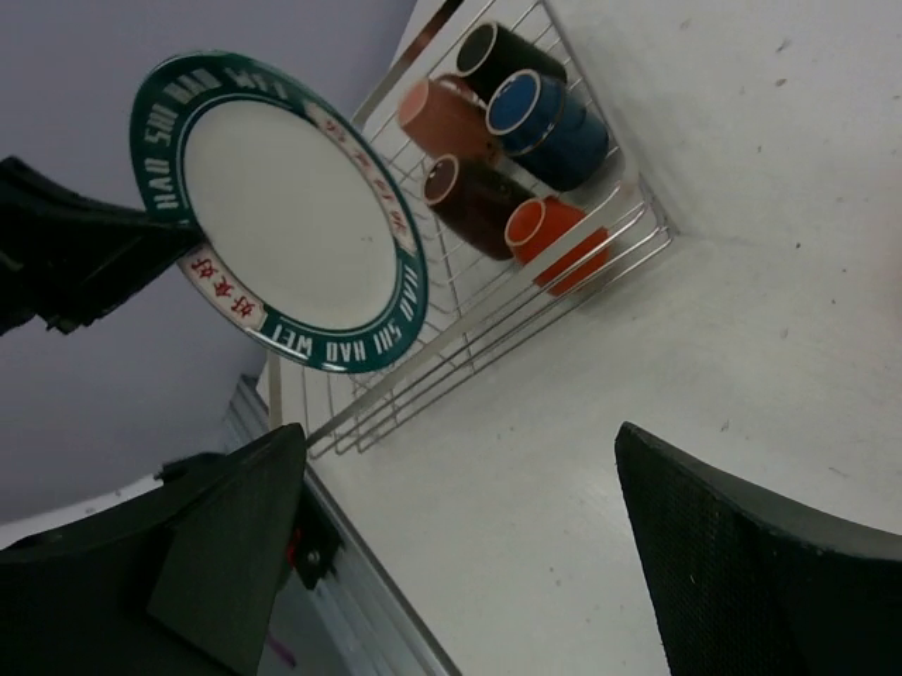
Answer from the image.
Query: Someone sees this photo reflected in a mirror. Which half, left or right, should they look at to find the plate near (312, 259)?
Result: right
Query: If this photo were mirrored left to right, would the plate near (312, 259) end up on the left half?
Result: no
